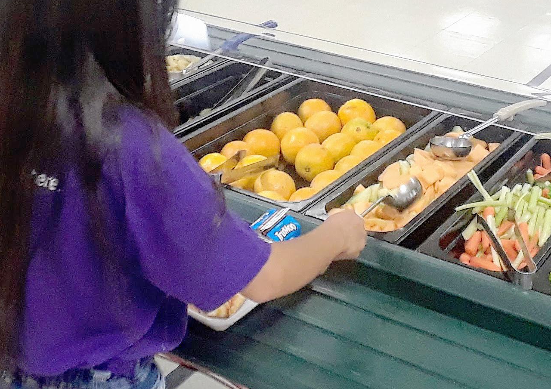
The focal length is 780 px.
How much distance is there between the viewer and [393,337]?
117 cm

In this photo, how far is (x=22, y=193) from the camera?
3.07 ft

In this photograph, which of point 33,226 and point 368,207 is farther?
point 368,207

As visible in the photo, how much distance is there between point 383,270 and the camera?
1.24 meters

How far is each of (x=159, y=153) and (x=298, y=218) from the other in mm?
482

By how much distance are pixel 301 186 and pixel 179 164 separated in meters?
0.77

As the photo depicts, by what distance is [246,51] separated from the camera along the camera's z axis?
6.25 feet

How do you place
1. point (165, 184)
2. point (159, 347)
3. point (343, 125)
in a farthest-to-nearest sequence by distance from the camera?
point (343, 125) → point (159, 347) → point (165, 184)

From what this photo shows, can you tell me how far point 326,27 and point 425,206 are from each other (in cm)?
36

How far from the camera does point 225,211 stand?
3.16 feet

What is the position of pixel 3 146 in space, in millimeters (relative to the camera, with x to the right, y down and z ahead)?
(-309, -54, 922)

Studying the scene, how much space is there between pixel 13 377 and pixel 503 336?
703 millimetres

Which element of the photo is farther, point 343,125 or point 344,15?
point 343,125

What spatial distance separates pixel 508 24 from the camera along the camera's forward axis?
117 centimetres

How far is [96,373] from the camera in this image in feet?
3.47

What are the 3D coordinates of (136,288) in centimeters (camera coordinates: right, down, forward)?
(-18, 12, 102)

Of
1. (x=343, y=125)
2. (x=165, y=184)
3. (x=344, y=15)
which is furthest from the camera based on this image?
(x=343, y=125)

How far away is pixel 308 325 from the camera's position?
122 cm

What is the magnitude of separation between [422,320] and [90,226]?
54cm

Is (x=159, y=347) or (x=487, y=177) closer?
(x=159, y=347)

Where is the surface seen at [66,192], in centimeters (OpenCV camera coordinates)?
(-25, 0, 95)

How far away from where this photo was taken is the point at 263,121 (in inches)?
70.3

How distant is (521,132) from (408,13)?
14.1 inches
